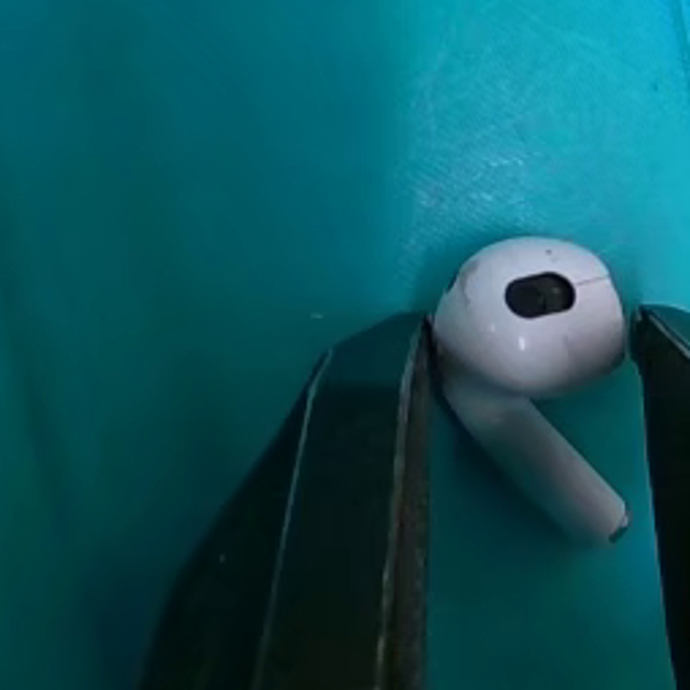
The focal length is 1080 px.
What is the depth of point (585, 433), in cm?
9.9
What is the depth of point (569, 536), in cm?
10.7
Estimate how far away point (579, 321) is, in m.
0.092
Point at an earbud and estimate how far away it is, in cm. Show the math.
Location: (531, 351)
Endpoints: (529, 237), (529, 501)
Size in the image = 501 - 237 = 264 px
True size ≈ 2.4 cm
Depth = focal length * true size / size in the image = 1080 * 2.4 / 264 = 9.8 cm
